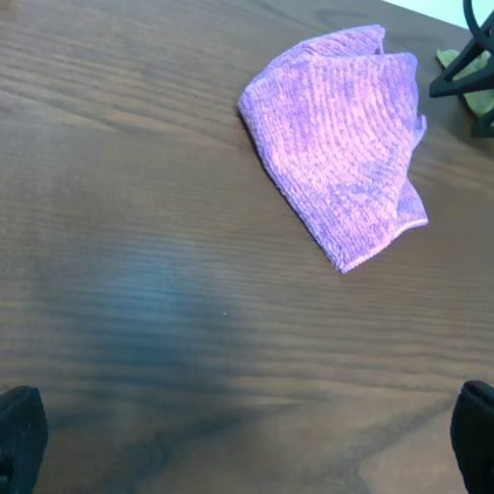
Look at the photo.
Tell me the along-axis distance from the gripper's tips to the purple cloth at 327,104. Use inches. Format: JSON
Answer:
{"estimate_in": 10.6}
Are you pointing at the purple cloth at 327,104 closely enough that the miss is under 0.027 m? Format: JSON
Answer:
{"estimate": false}
